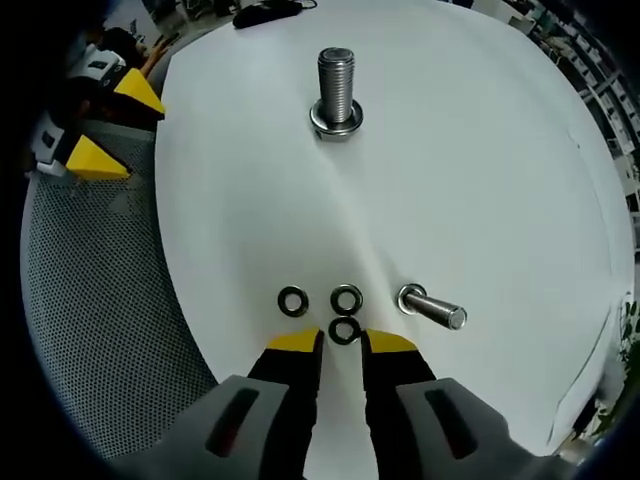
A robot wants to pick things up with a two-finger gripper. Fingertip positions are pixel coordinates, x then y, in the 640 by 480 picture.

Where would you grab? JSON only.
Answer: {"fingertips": [[413, 336], [439, 277]]}

